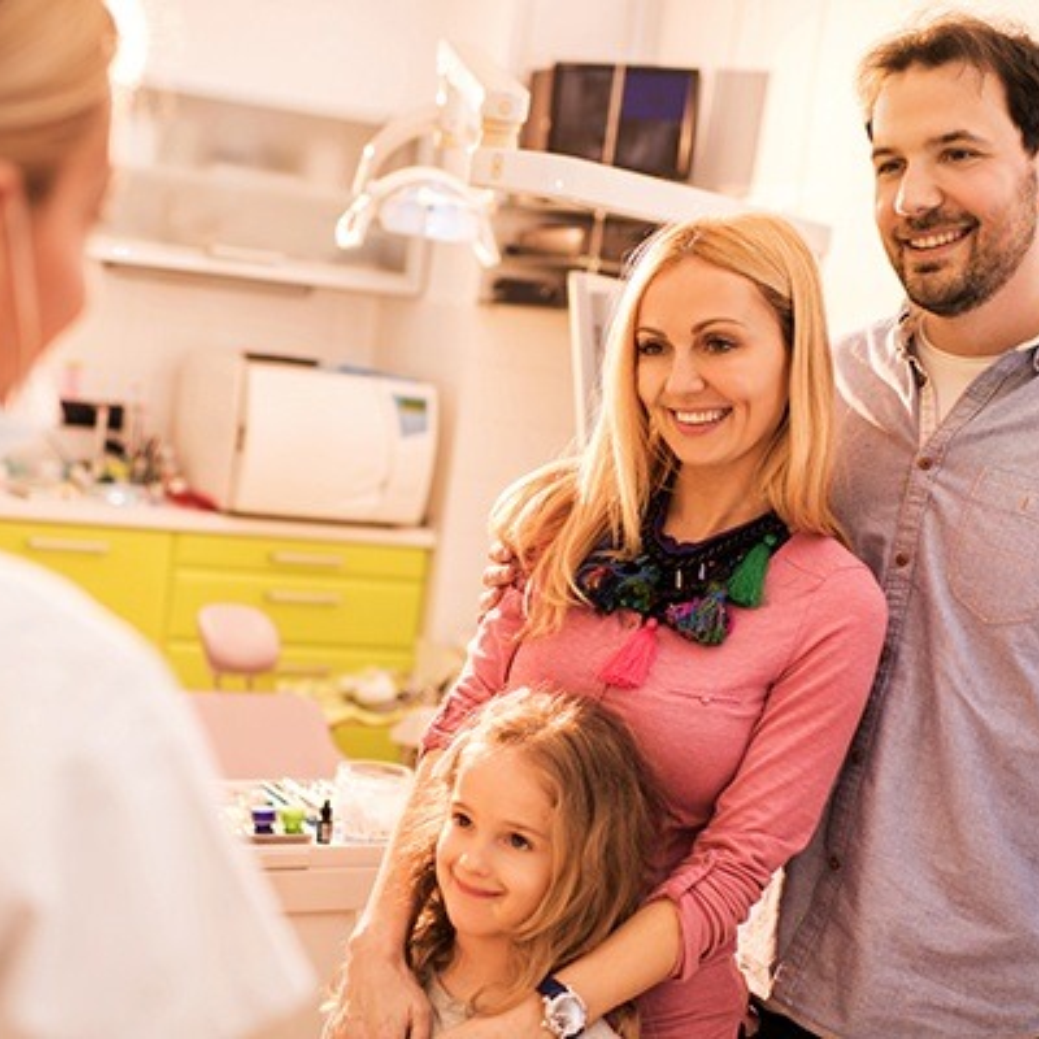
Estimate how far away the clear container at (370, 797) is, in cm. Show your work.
Opposite edges: (370, 761), (370, 843)
Physical size ≈ 12.3 cm
Size in the image = 843 − 761 = 82 px
Focal length ≈ 1590 px
Depth = focal length × physical size / size in the image = 1590 × 12.3 / 82 = 238.5 cm
